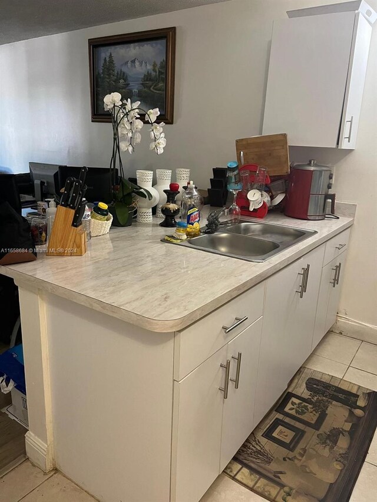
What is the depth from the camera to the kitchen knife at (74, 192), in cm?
144.6
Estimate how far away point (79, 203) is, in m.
1.46
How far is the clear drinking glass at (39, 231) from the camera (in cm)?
156.5
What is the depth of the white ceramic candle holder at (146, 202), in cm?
214.3
